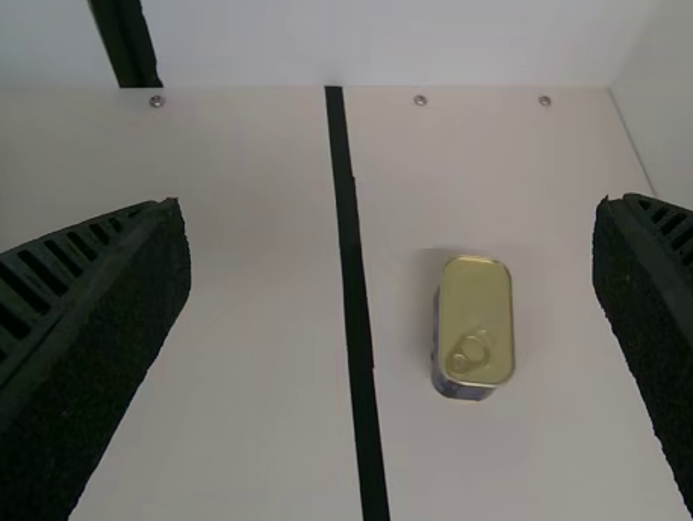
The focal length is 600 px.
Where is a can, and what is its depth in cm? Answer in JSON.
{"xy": [474, 296], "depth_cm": 45.2}
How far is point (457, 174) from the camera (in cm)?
57.7
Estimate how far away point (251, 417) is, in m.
0.417
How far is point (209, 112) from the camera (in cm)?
56.7
